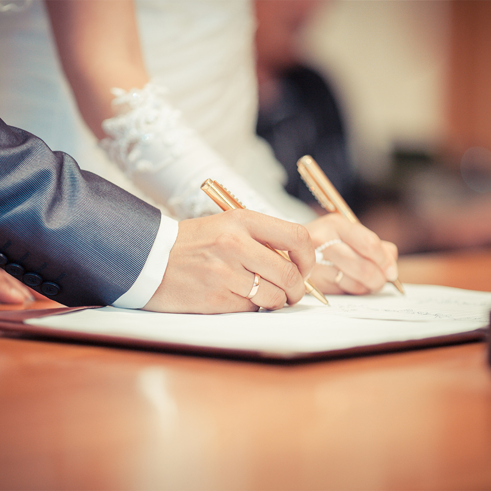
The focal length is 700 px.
In real life, the gold pen at (x=327, y=194) is about 13.6 centimetres long.
